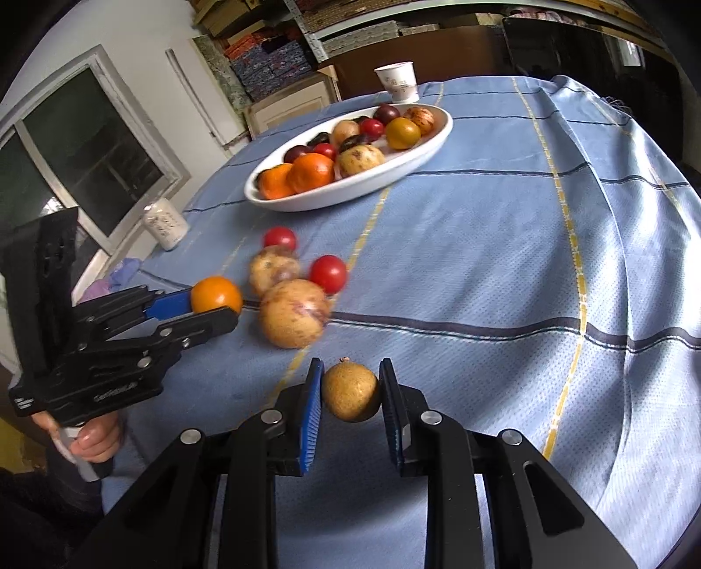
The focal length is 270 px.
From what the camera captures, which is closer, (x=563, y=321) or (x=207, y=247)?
(x=563, y=321)

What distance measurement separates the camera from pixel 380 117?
0.975ft

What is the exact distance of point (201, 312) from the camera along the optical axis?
0.163 meters

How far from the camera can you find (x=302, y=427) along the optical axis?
0.076 meters

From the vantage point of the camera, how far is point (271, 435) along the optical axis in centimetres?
7.1

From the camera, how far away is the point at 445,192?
8.22 inches

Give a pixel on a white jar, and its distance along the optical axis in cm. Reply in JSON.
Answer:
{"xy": [165, 223], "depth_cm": 36.8}

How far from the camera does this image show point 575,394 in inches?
3.41

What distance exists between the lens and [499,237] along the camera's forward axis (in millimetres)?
162

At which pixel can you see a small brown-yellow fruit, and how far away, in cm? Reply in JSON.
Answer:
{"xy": [351, 390], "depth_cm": 10.2}

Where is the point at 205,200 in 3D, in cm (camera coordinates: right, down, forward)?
(-30.8, -20.6, 47.7)

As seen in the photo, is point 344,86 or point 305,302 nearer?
point 305,302

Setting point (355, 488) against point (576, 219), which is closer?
point (355, 488)

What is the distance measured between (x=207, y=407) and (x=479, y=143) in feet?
1.179

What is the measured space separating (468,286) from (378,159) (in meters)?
0.138

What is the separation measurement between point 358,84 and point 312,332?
1.415 m

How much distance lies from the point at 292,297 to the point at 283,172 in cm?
16.8

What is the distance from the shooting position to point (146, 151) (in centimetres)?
98.4

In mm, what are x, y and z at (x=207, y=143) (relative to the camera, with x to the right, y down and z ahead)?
(-858, -917, 1228)
